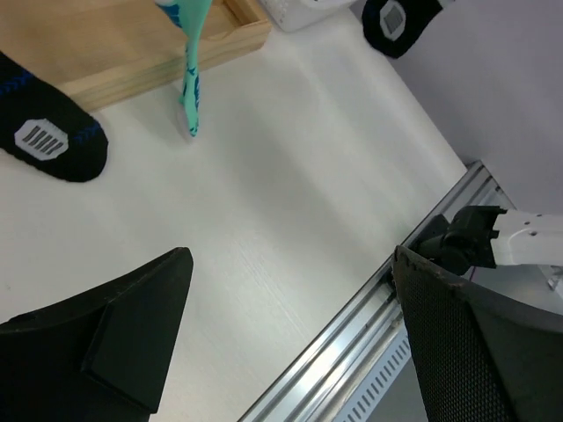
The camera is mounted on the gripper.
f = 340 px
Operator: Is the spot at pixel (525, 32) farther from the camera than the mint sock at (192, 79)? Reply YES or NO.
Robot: YES
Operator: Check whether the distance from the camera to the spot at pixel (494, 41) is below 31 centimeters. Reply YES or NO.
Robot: NO
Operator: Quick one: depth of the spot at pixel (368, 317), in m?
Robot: 0.517 meters
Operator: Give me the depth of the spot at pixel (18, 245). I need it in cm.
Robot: 36.3 centimeters
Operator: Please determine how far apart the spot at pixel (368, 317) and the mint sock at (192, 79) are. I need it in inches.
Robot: 16.1 inches
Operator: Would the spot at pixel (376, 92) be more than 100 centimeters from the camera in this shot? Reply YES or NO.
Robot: NO
